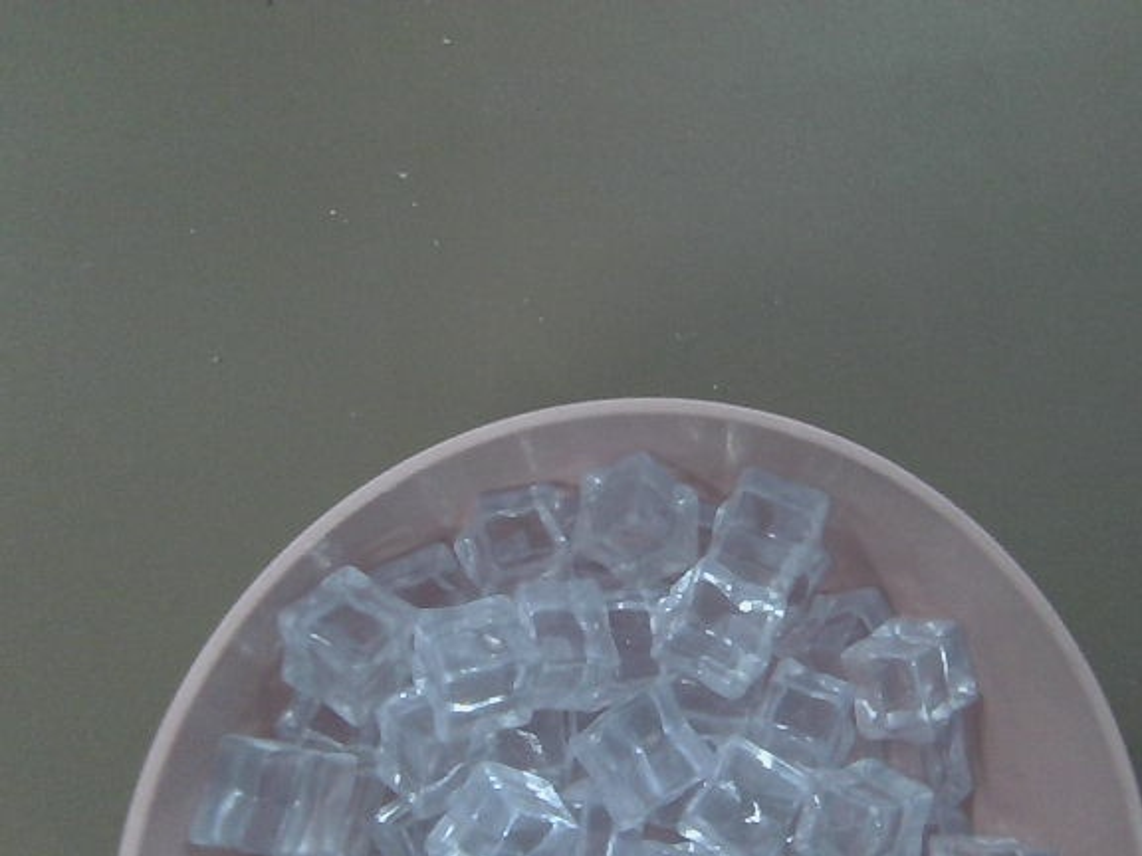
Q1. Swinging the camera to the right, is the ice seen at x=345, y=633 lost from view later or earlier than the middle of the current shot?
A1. Earlier.

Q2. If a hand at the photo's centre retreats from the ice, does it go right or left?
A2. Right.

